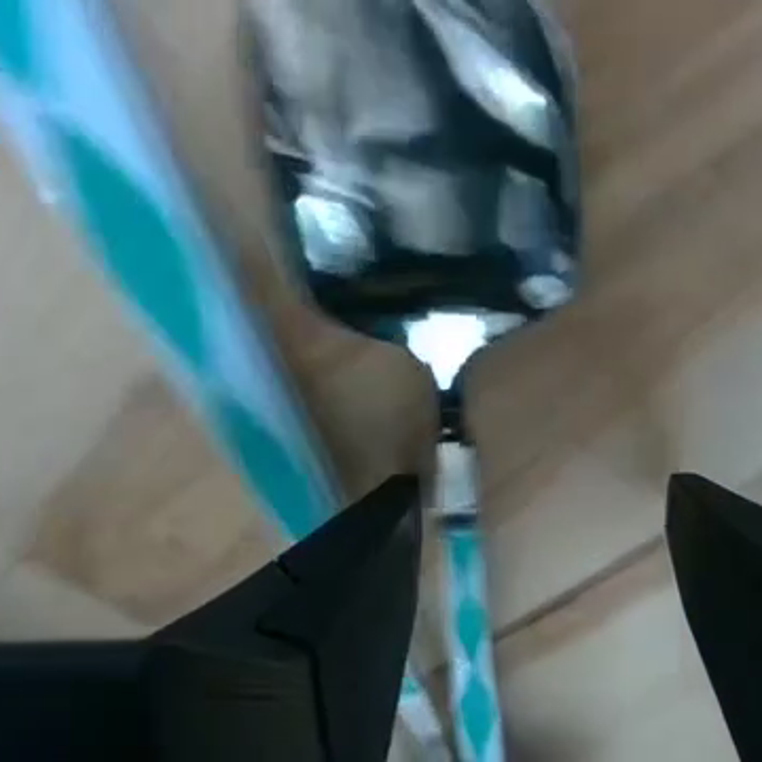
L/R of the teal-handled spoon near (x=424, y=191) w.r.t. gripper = left
